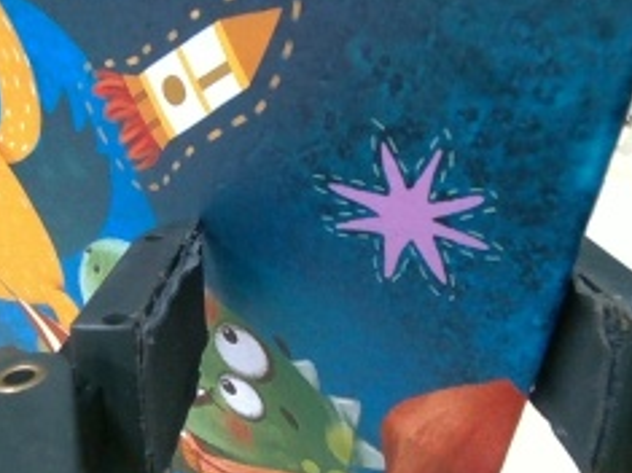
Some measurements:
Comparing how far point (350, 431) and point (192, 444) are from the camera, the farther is point (192, 444).
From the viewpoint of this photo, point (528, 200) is 80 mm away.
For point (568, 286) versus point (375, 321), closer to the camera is point (568, 286).
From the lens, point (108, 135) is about 113 mm away.
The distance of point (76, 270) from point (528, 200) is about 95 mm.
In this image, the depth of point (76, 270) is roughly 127 mm.
